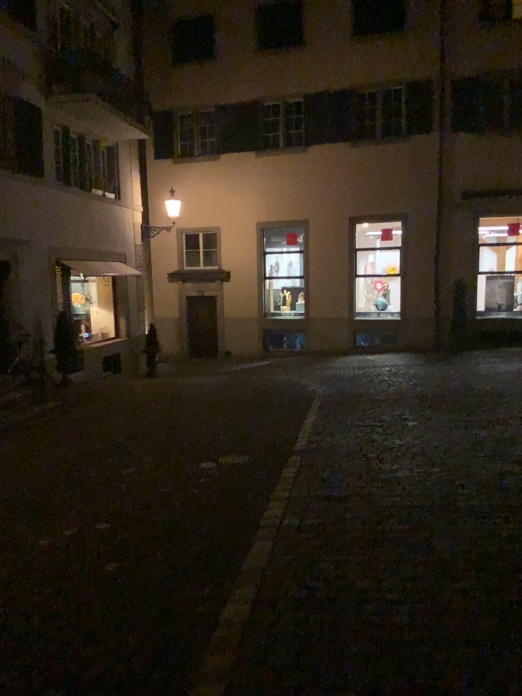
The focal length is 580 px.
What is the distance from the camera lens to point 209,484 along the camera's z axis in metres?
4.98

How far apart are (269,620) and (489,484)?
2631mm

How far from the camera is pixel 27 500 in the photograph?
4.50 m

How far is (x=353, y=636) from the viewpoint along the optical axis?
2682 mm

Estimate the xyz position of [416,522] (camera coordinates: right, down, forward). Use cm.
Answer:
(109, 127, 402)

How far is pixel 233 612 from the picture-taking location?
2947 mm

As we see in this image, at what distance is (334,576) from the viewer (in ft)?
10.8

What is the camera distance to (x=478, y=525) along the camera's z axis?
394 cm

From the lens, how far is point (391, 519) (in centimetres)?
410

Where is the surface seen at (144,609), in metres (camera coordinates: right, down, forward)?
(-0.60, 1.39, 2.99)

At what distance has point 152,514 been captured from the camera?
4309 millimetres

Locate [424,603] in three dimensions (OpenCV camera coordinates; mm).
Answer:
(835, 1339, 2938)

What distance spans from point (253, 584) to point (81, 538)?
132cm

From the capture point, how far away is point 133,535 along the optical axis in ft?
12.9
